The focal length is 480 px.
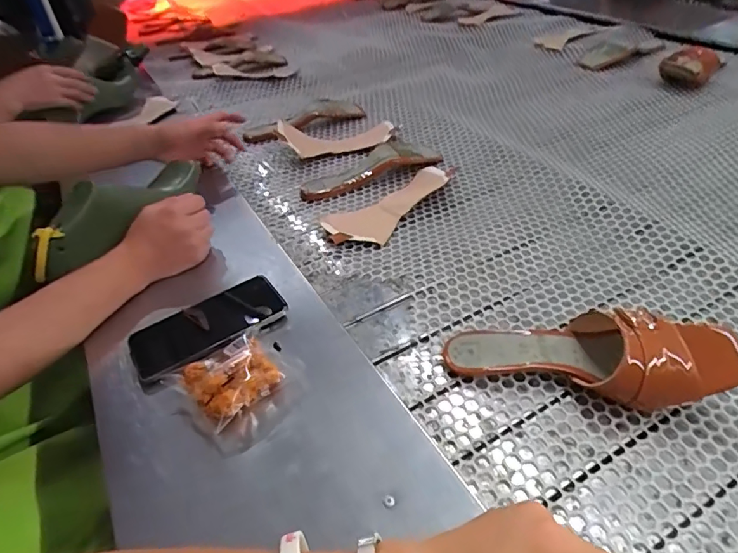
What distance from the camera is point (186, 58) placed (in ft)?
4.656

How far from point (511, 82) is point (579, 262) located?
65.9 centimetres

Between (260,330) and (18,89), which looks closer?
(260,330)

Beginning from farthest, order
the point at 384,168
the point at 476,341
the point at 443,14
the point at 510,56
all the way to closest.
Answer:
the point at 443,14
the point at 510,56
the point at 384,168
the point at 476,341

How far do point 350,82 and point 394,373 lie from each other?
95.9 centimetres

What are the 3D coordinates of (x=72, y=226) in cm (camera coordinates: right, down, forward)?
(-34.1, -5.8, 55.2)

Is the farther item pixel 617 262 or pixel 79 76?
pixel 79 76

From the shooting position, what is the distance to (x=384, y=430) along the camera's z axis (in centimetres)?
41.3

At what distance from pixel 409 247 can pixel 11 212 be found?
32.33 inches

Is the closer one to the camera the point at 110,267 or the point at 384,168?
the point at 110,267

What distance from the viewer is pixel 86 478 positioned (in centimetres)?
60.2

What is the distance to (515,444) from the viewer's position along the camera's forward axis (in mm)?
421

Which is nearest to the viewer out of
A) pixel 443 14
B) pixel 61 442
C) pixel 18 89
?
pixel 61 442

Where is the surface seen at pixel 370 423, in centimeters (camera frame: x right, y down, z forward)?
(0.1, 12.9, 42.1)

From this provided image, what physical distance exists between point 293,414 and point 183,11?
1.788 m

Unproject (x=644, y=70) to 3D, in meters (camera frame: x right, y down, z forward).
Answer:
(0.627, -0.468, 1.092)

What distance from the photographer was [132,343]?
0.510 meters

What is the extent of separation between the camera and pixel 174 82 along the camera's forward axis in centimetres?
127.9

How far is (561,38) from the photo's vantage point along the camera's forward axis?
128.3 centimetres

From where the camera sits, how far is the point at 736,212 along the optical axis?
0.655m

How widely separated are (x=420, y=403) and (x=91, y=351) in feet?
1.169

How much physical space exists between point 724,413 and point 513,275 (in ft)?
0.799

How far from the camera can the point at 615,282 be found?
0.571m
